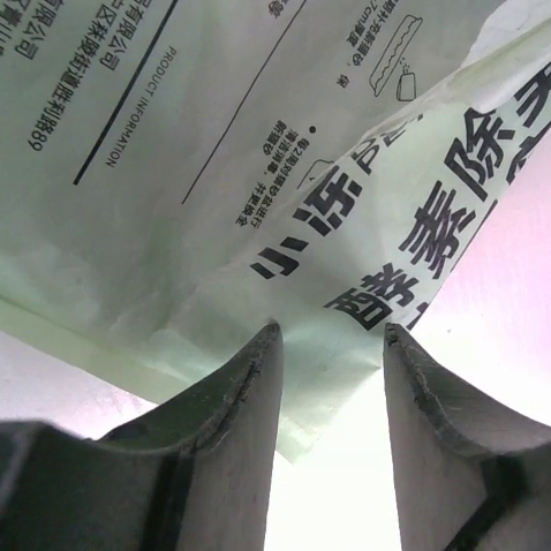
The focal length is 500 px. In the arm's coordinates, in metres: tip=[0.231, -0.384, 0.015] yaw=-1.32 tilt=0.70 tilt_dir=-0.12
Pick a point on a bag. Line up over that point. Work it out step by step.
Bag: at (125, 182)
Where the gripper would land: (326, 328)
Offset right in the picture ≈ -0.054 m
Offset up in the picture ≈ 0.047 m
Picture right, in the arm's axes = (cos(yaw), sin(yaw)) = (cos(-1.32), sin(-1.32)) = (0.248, -0.969)
Picture up, in the arm's axes = (-sin(yaw), cos(yaw)) = (0.969, 0.248)
Move = offset right × picture right + offset up × picture up = -0.054 × (0.248, -0.969) + 0.047 × (0.969, 0.248) = (0.032, 0.064) m
New position = tip + move = (0.231, -0.384) + (0.032, 0.064) = (0.263, -0.320) m
Length of the move = √(0.032² + 0.064²) = 0.072 m
Lined up before moving (within 0.02 m)? 0.072 ≥ 0.02, so no
